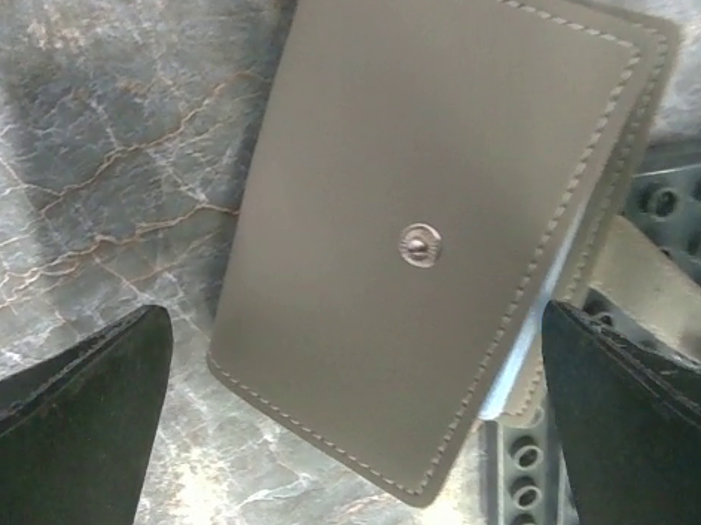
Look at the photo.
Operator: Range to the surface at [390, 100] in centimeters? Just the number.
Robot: 12.8
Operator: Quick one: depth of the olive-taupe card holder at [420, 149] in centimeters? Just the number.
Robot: 12.7
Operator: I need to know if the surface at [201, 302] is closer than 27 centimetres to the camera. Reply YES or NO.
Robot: YES
